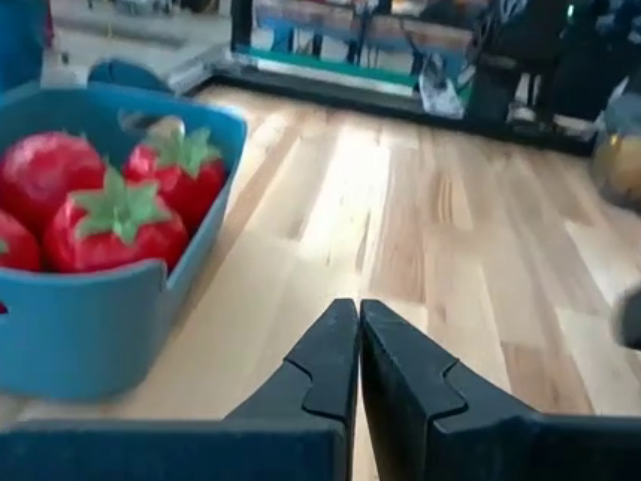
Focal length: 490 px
Point column 295, row 150 further away than point column 528, row 90? Return a boolean.

False

Does the gap between the lens and point column 502, row 262 exceed 30 in? Return a boolean.

False

Which is further into the scene, point column 595, row 327 or point column 347, row 127?

Point column 347, row 127.

What's the camera depth reading for point column 226, row 263?

Approx. 12.5 in.

Could you estimate how far point column 183, row 26 is from the camera?

Approx. 206.4 in.

I'd like to know the distance between point column 226, row 263 and point column 183, row 26.

Approx. 222.3 in.

Judging from the image, how far is point column 295, row 150 from point column 502, row 262?

Approx. 9.3 in.

